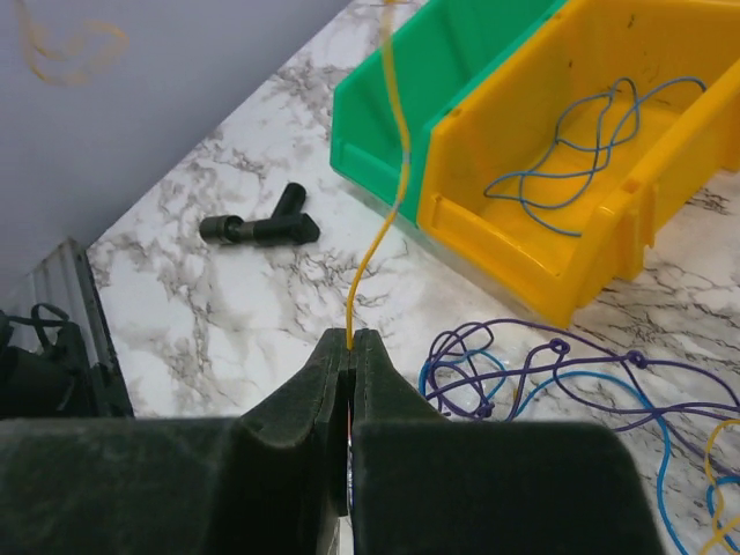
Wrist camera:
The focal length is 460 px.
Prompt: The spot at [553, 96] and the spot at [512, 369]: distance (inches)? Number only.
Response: 7.1

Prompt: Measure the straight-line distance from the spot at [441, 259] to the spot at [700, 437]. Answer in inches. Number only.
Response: 6.9

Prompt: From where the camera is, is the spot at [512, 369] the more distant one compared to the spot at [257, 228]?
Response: No.

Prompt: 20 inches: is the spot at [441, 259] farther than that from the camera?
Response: No.

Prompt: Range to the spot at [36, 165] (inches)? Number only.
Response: 22.4

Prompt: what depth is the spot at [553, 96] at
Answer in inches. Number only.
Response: 11.7

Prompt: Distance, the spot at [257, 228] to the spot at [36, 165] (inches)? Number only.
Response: 14.9

